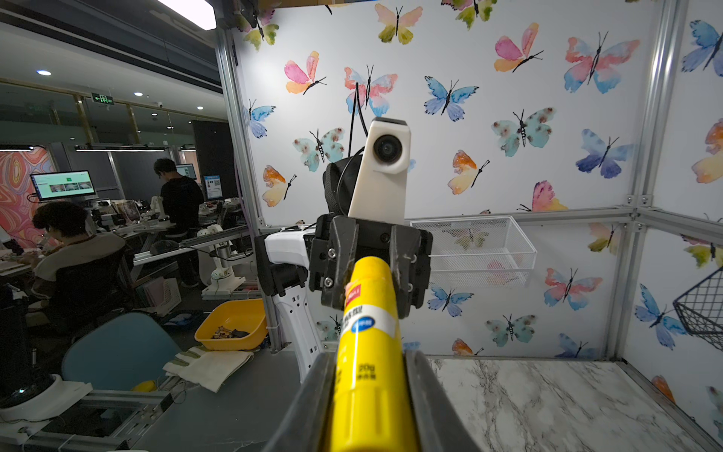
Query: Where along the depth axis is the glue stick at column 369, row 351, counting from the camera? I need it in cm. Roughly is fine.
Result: 8
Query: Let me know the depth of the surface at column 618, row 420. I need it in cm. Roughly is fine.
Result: 56
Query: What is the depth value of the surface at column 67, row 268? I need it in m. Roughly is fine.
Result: 1.82
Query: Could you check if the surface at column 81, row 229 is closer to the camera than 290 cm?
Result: Yes.
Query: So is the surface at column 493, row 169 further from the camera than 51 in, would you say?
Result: No.
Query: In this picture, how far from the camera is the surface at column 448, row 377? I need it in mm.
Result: 701
